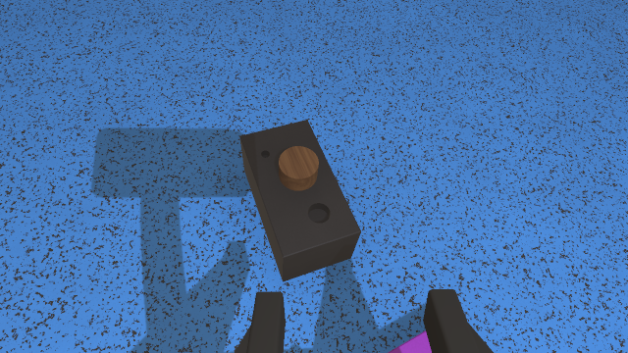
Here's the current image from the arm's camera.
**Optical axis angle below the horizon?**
57°.

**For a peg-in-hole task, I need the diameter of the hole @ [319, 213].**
1 cm.

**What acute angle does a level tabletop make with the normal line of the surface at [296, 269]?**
0°.

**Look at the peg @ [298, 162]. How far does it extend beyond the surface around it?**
1 cm.

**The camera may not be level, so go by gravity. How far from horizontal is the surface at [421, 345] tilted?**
0°.

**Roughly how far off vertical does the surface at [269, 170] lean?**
90°.

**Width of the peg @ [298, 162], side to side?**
2 cm.

